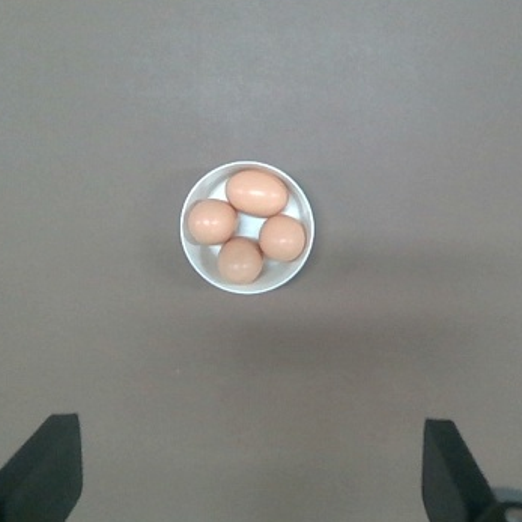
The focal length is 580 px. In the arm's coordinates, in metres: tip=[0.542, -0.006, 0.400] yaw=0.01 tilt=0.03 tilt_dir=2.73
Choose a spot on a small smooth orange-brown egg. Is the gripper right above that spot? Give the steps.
Small smooth orange-brown egg: at (283, 233)
Spot straight below the gripper: (290, 246)
Offset right in the image ~ -0.007 m
Offset up in the image ~ 0.011 m
Image right, in the arm's axes = (cos(yaw), sin(yaw)) = (cos(0.01), sin(0.01)) = (1.000, 0.010)
Image up, in the arm's axes = (-sin(yaw), cos(yaw)) = (-0.010, 1.000)
Move = offset right * image right + offset up * image up = -0.007 * (1.000, 0.010) + 0.011 * (-0.010, 1.000) = (-0.007, 0.011) m
New position = tip + move = (0.542, -0.006) + (-0.007, 0.011) = (0.535, 0.005) m
Distance to move = sqrt((-0.007)**2 + 0.011**2) = 0.013 m
Lined up (within 0.02 m)? 0.013 < 0.02, so yes
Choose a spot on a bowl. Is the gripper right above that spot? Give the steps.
Bowl: at (277, 274)
Spot straight below the gripper: (290, 246)
Offset right in the image ~ -0.012 m
Offset up in the image ~ -0.028 m
Image right, in the arm's axes = (cos(yaw), sin(yaw)) = (cos(0.01), sin(0.01)) = (1.000, 0.010)
Image up, in the arm's axes = (-sin(yaw), cos(yaw)) = (-0.010, 1.000)
Move = offset right * image right + offset up * image up = -0.012 * (1.000, 0.010) + (-0.028) * (-0.010, 1.000) = (-0.012, -0.028) m
New position = tip + move = (0.542, -0.006) + (-0.012, -0.028) = (0.530, -0.034) m
Distance to move = sqrt((-0.012)**2 + (-0.028)**2) = 0.030 m
Lined up (within 0.02 m)? 0.030 >= 0.02, so no
